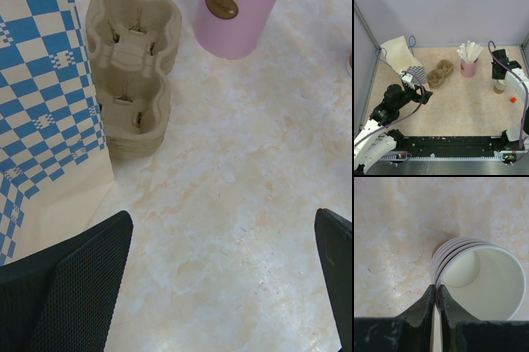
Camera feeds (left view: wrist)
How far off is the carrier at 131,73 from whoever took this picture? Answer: approx. 34.8 cm
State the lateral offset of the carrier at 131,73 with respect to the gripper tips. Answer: 10.2 cm to the left
